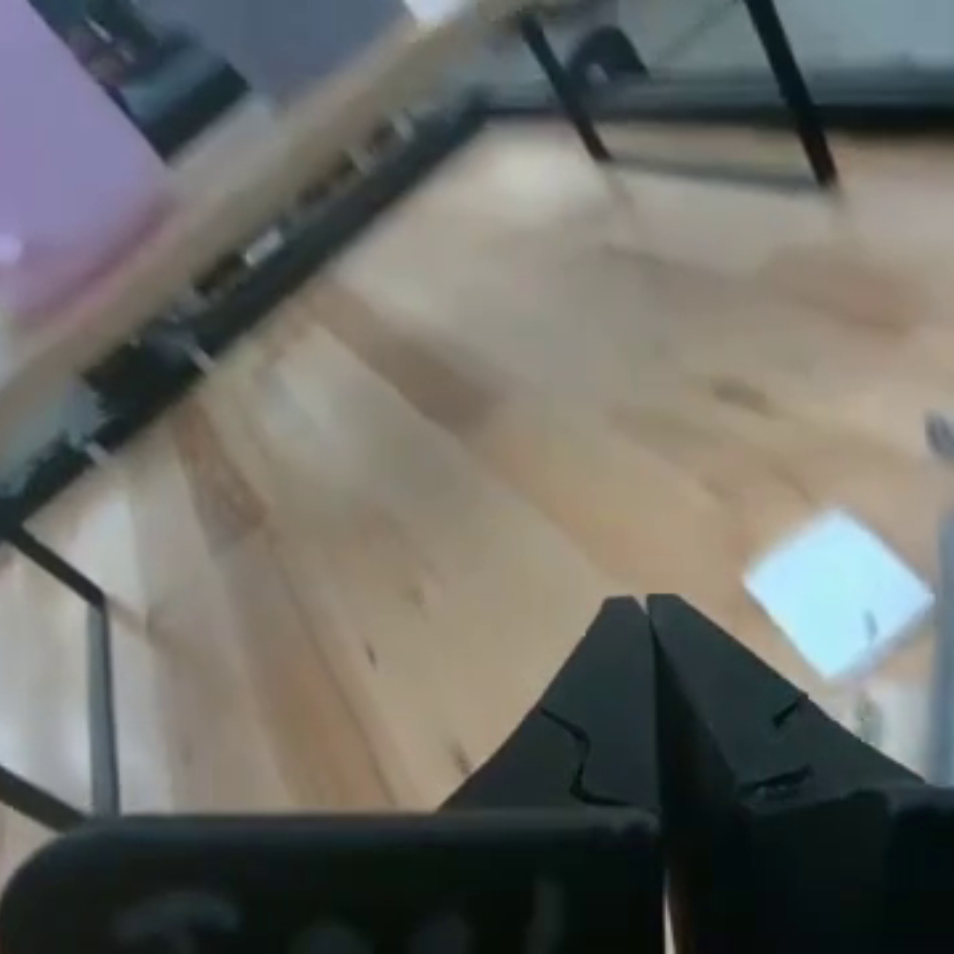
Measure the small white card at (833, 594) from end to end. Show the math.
True span ≈ 3.6 cm
Edge pixels: (790, 638), (884, 545)
Span in the image = √((884 - 790)² + (638 - 545)²) = 132 px
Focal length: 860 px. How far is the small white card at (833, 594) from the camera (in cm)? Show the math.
Distance from the camera = focal length × true span / span in the image = 860 × 3.6 / 132 = 23.5 cm
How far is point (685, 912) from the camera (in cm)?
8.0
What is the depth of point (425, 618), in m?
0.32
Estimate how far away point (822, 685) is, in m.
0.21
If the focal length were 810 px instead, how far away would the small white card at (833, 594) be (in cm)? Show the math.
Distance from the camera = focal length × true span / span in the image = 810 × 3.6 / 132 = 22.1 cm
